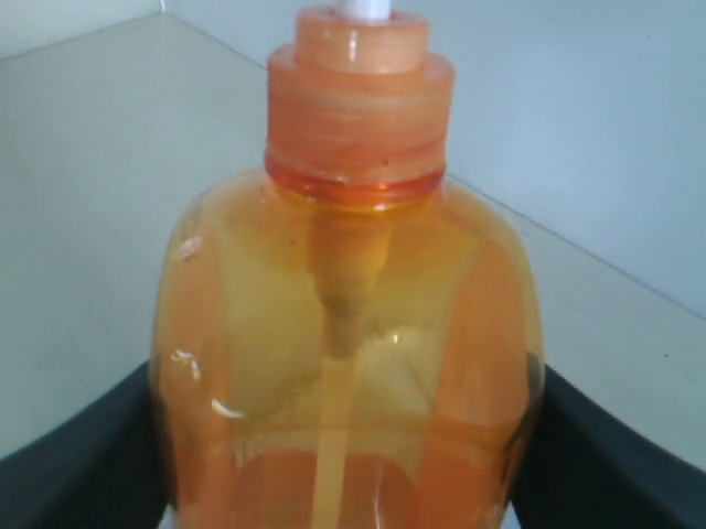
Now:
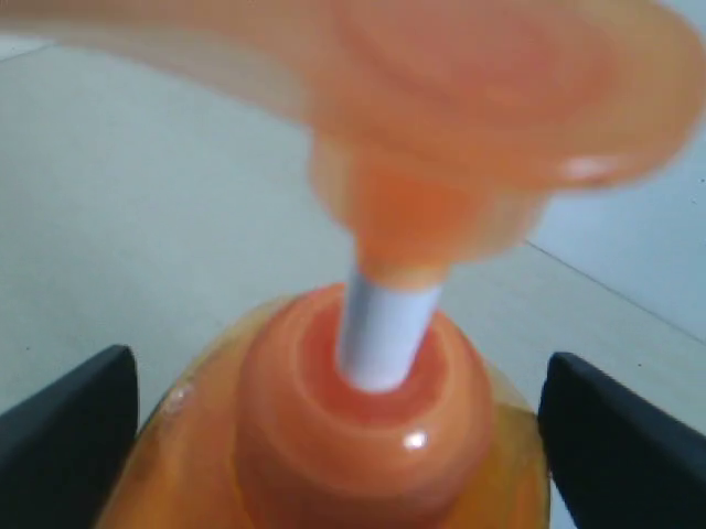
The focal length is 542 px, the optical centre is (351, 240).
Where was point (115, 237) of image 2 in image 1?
[144, 230]
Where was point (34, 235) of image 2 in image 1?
[67, 227]
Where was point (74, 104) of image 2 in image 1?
[104, 100]
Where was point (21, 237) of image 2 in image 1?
[55, 229]
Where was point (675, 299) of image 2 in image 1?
[701, 297]
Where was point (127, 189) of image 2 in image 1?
[156, 183]
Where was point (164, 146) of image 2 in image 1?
[192, 141]
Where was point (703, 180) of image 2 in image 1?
out of view
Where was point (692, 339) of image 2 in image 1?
out of view
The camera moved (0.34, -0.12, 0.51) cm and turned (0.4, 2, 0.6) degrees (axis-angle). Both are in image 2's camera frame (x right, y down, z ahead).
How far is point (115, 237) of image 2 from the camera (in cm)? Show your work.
Same point in image 1: (144, 230)
Lens distortion: small
With the camera's turn undone = (144, 230) rotated by (-0.4, -2, -0.6) degrees = (122, 236)
Parallax in x = 122 − 115 = 7 px, too small to triangulate
Depth ≈ 43.1 cm
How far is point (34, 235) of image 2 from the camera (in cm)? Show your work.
Same point in image 1: (67, 227)
Lens distortion: small
With the camera's turn undone = (67, 227) rotated by (-0.4, -2, -0.6) degrees = (42, 234)
Parallax in x = 42 − 34 = 8 px, too small to triangulate
Depth ≈ 42.8 cm
